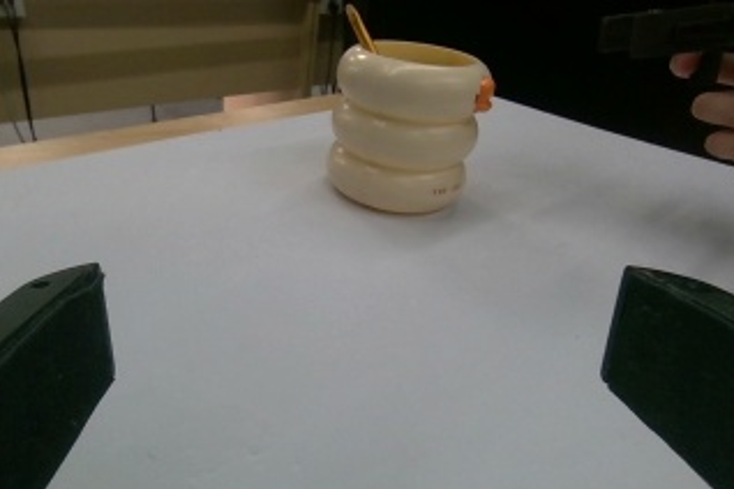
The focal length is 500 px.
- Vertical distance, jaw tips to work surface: 0.096 meters
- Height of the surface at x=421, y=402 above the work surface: 0.000 meters
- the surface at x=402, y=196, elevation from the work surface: 0.017 meters
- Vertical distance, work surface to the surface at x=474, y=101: 0.081 meters
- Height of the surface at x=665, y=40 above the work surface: 0.125 meters
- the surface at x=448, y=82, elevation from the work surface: 0.092 meters
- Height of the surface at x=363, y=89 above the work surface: 0.080 meters
